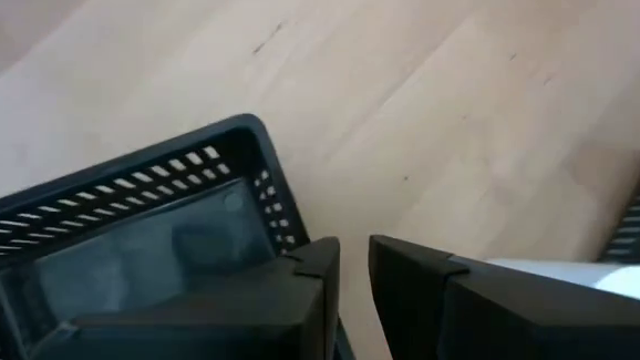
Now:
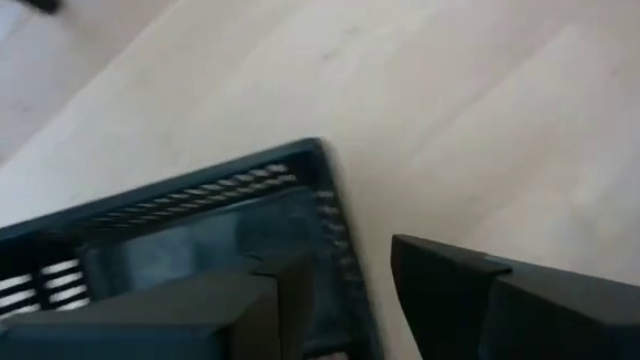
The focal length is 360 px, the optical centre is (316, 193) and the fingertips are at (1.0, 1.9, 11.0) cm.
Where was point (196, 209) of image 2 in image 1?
[124, 215]
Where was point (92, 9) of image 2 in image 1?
out of view
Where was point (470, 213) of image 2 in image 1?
[400, 199]
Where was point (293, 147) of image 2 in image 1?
[232, 123]
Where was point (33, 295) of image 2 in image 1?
out of view
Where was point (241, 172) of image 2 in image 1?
[177, 155]
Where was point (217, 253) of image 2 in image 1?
[150, 262]
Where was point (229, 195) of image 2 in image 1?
[160, 191]
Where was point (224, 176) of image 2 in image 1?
[158, 160]
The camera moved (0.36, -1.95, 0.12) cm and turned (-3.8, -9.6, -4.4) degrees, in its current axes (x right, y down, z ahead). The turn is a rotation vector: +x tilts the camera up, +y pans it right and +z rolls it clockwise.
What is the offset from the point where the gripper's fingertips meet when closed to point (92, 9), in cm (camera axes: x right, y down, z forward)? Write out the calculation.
In image 1: out of view, so can't triangulate
Depth ≈ 17.9 cm
Right of the camera ≈ -11.3 cm
Down from the camera ≈ -9.3 cm
From the fingertips = (right, down, depth) − fingertips = (-11.3, -9.3, 17.9) − (1.0, 1.9, 11.0) = (-12.3, -11.2, 6.9) cm
Between the fingers? no
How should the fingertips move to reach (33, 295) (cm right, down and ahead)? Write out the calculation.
In image 1: out of view, so can't triangulate
Depth ≈ 16.8 cm
Right of the camera ≈ -13.4 cm
Down from the camera ≈ 4.8 cm
From the fingertips = (right, down, depth) − fingertips = (-13.4, 4.8, 16.8) − (1.0, 1.9, 11.0) = (-14.4, 2.9, 5.8) cm
Between the fingers? no
